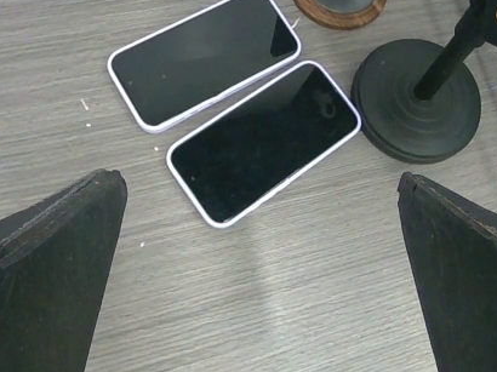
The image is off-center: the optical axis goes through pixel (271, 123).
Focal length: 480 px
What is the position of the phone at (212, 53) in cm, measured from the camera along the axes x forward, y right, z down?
(38.9, -4.8, -5.7)
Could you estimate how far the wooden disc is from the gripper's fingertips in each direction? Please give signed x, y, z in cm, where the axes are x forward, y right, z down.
(27.2, 6.5, -10.9)
